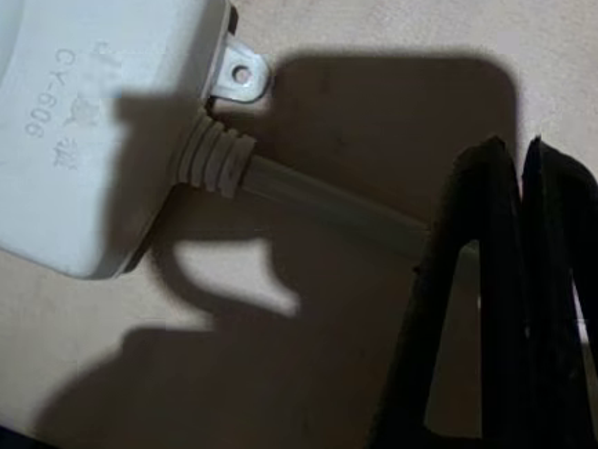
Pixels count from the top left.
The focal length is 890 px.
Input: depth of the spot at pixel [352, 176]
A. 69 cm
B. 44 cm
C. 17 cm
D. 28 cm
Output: C.
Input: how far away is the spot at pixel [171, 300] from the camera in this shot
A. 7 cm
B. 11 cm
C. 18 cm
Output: C.
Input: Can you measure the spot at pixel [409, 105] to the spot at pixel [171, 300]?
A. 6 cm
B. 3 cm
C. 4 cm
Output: A.
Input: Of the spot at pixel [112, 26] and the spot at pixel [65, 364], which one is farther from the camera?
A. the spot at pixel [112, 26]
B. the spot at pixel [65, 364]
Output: B.
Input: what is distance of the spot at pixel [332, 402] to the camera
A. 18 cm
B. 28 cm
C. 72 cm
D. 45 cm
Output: A.
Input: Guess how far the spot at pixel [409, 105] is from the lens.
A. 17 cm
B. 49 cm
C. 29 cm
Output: A.
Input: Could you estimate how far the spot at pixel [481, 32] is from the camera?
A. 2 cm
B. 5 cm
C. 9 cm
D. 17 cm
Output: D.
